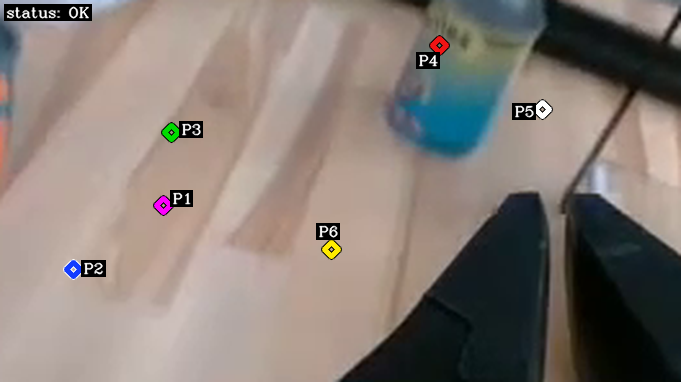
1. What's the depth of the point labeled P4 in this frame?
roughly 19 inches
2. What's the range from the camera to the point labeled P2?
roughly 16 inches
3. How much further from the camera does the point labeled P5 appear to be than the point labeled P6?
roughly 6 inches
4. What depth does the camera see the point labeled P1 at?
roughly 17 inches
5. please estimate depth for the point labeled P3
roughly 19 inches
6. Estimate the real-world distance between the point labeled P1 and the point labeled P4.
roughly 7 inches
